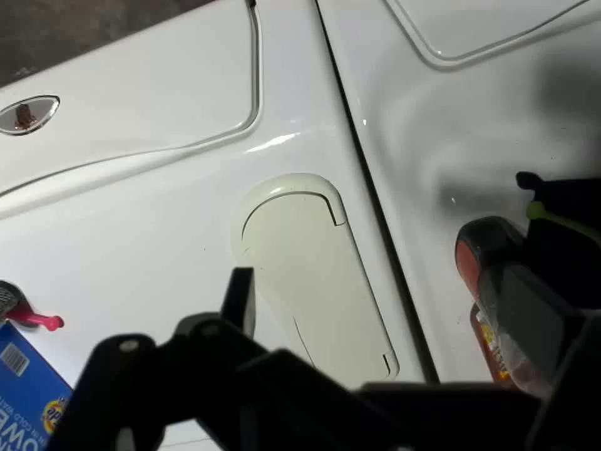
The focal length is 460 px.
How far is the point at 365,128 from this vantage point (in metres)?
0.460

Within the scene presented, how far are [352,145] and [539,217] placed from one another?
0.697ft

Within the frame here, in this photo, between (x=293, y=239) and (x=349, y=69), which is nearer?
(x=349, y=69)

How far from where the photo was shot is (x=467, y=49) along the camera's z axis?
416 mm

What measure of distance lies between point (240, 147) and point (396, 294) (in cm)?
25.1

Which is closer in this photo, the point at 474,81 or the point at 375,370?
the point at 474,81

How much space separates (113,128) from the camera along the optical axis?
0.482 m

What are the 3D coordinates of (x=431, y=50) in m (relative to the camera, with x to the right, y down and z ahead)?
(0.119, -0.159, 0.419)

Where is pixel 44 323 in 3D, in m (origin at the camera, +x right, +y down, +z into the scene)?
(-0.343, 0.132, 0.610)

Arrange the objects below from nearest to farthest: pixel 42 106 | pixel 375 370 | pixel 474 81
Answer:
pixel 474 81 < pixel 42 106 < pixel 375 370

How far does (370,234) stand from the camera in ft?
1.661

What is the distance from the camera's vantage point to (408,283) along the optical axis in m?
0.541

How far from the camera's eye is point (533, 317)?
0.459 ft

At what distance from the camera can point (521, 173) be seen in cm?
46.6

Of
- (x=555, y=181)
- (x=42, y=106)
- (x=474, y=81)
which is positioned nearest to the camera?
(x=474, y=81)

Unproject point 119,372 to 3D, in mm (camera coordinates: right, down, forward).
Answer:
(-38, 31, 97)

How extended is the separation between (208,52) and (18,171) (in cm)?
26.4

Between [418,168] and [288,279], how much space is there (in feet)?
0.629

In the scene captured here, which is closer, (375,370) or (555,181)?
(555,181)

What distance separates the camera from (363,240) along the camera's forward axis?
51.1 centimetres

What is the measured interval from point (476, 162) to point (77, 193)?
429 mm

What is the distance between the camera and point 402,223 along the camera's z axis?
504 millimetres

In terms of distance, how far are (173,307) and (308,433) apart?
0.535 metres
